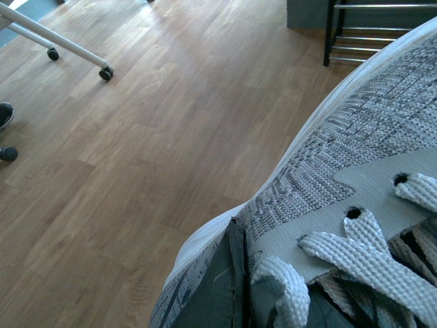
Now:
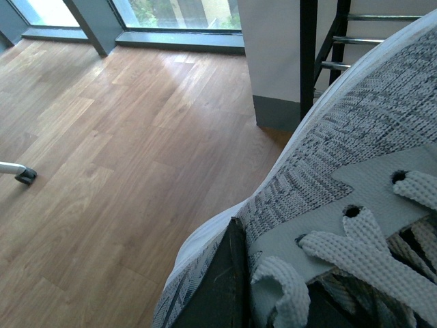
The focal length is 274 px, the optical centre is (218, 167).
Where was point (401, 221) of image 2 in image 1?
on the gripper
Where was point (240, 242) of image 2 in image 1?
on the gripper
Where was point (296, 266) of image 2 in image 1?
on the gripper
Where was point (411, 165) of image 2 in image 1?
on the gripper
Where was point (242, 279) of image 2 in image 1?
on the gripper
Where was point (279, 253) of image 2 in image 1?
on the gripper
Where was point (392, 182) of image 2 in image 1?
on the gripper
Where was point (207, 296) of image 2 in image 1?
on the gripper
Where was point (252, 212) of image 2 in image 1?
on the gripper
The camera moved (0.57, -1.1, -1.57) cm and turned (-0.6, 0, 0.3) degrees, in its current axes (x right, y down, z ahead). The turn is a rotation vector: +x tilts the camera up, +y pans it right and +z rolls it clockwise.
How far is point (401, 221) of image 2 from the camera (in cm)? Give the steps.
Match in image 1: it moves with the camera, so can't triangulate
Estimated depth ≈ 6.5 cm
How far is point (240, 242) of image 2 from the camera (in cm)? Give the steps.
Match in image 1: it moves with the camera, so can't triangulate
Estimated depth ≈ 8.2 cm
